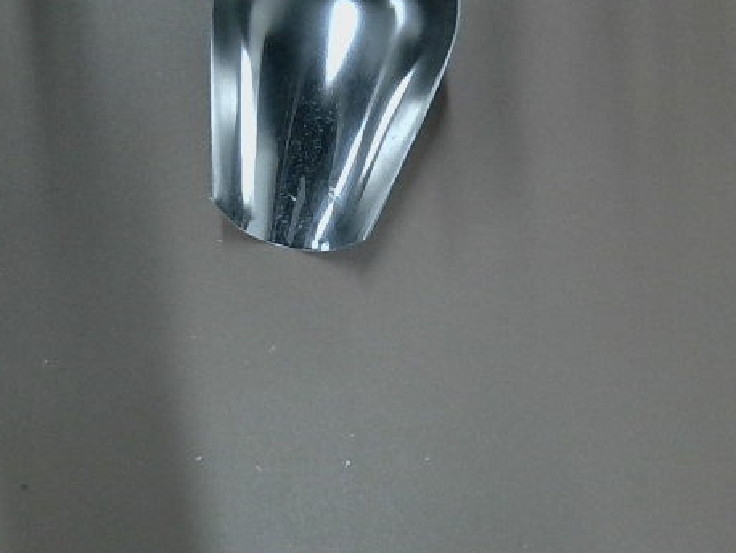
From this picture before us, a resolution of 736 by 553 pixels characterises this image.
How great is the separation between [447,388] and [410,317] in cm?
3.7

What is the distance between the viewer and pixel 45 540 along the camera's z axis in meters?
0.33

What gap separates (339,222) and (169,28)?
11.3 cm

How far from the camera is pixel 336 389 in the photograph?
33.7 cm

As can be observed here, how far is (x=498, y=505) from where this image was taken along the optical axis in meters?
0.35

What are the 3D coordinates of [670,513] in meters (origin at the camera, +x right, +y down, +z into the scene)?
(0.143, 0.112, 0.354)

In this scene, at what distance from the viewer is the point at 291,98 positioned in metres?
0.30

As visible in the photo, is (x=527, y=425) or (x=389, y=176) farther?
(x=527, y=425)

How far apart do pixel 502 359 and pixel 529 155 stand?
0.306 ft

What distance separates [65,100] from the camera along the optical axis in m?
0.32

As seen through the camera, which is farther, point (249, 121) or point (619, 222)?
point (619, 222)

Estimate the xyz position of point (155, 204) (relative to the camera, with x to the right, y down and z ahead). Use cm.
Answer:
(-9.4, -3.2, 32.5)

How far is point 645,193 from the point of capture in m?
0.34

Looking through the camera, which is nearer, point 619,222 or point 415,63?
point 415,63

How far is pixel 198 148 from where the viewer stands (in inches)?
12.81

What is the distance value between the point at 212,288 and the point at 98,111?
91 millimetres

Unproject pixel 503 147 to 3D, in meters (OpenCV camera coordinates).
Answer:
(0.061, -0.058, 0.337)

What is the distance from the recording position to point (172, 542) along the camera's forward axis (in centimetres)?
33.5

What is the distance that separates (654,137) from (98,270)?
257 millimetres

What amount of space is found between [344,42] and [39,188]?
0.481 ft

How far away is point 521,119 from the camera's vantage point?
1.104 feet
